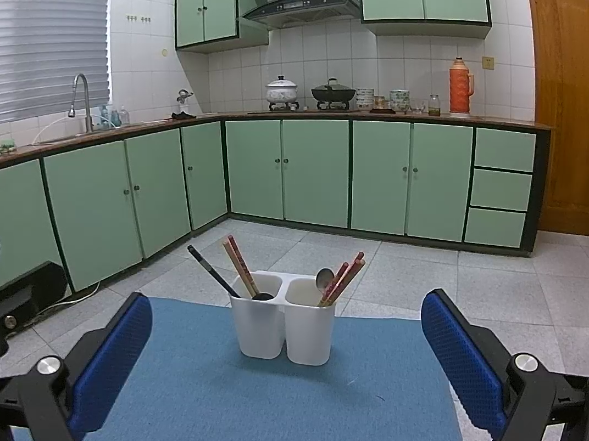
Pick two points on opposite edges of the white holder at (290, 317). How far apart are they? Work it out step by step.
Actual size ≈ 14.3 cm
Edges: (232, 312), (333, 323)
Size in the image = √((333 − 232)² + (323 − 312)²) = 102 px
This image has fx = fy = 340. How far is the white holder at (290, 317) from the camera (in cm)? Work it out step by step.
Distance from the camera = focal length × actual size ÷ size in the image = 340 × 14.3 ÷ 102 = 47.7 cm
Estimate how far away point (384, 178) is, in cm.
196.2
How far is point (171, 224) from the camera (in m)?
2.00
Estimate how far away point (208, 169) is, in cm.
229.7
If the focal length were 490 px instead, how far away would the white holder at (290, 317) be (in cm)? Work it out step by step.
Distance from the camera = focal length × actual size ÷ size in the image = 490 × 14.3 ÷ 102 = 68.7 cm
